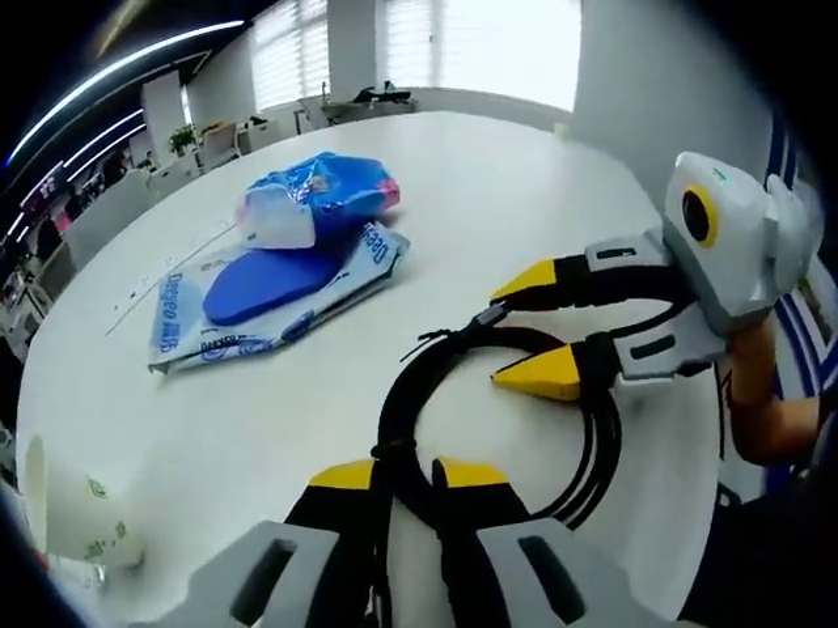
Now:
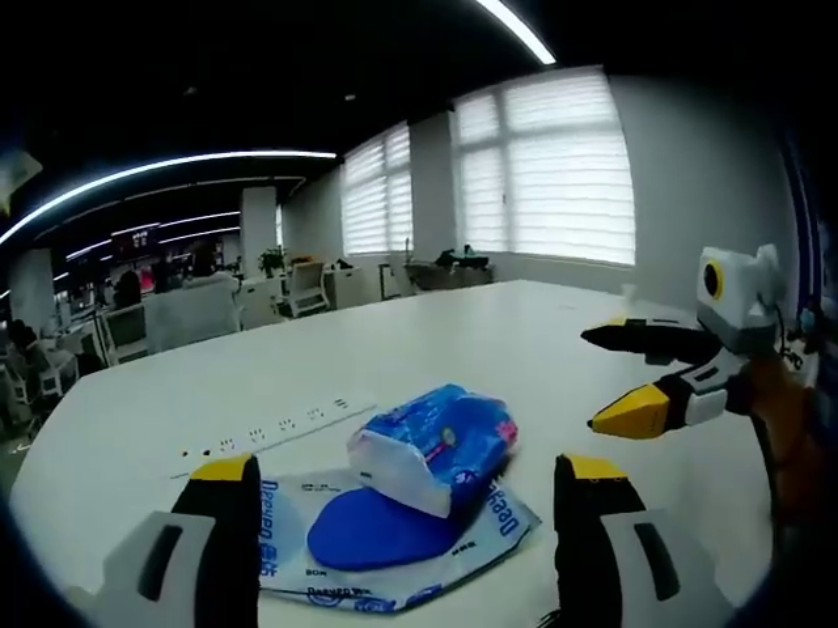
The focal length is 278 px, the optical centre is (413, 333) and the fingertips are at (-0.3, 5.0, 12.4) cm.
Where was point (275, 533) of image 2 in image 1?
[179, 313]
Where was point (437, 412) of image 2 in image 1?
[312, 168]
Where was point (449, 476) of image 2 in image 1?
[312, 203]
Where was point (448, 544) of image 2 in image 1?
[325, 280]
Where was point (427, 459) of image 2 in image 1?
[295, 196]
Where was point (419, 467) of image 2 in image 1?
[288, 203]
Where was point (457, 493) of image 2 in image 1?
[321, 219]
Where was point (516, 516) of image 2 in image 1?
[387, 242]
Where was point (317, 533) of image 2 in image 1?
[211, 298]
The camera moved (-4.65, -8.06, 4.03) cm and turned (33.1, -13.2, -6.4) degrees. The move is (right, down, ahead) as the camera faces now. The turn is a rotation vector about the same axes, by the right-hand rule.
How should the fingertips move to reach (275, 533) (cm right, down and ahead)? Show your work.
In image 1: (179, 313)
Lens distortion: too large to triangulate
Depth by eye ≈ 14.7 cm
Right of the camera ≈ -10.2 cm
Down from the camera ≈ 14.8 cm
Offset = (right, down, depth) − fingertips = (-10.2, 14.8, 14.7) − (-0.3, 5.0, 12.4) = (-9.9, 9.8, 2.3) cm
Between the fingers? no
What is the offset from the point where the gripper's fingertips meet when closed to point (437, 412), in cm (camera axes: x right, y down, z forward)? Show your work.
In image 1: (312, 168)
Lens distortion: too large to triangulate
Depth by eye ≈ 22.0 cm
Right of the camera ≈ 2.0 cm
Down from the camera ≈ 6.5 cm
Offset = (right, down, depth) − fingertips = (2.0, 6.5, 22.0) − (-0.3, 5.0, 12.4) = (2.3, 1.5, 9.6) cm
Between the fingers? no
